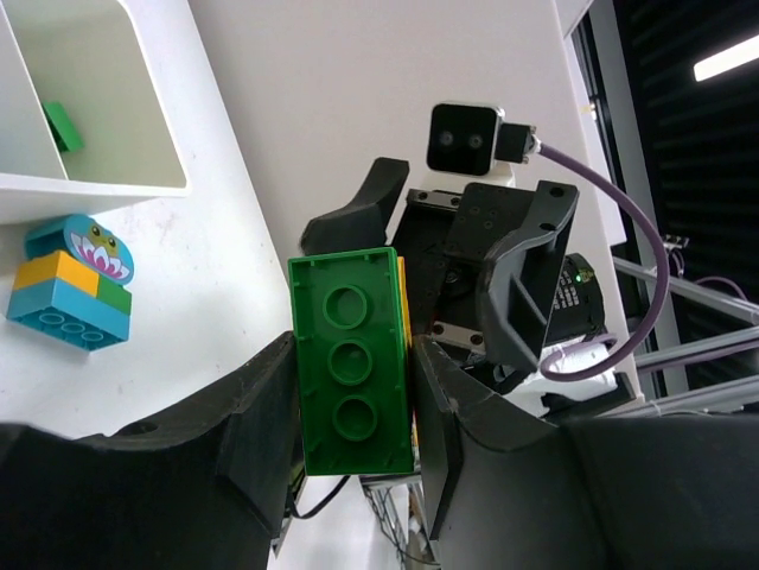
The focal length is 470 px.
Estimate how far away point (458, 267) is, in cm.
25.7
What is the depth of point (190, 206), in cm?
52.4
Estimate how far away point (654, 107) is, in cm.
350.3
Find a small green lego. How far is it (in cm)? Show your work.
Pixel: (64, 124)
Edges: (52, 102), (73, 152)
Size in pixels = √((73 − 52)² + (152 − 102)²) = 54 px
Actual size ≈ 3.4 cm
Depth = focal length × actual size ÷ size in pixels = 470 × 3.4 ÷ 54 = 29.6 cm
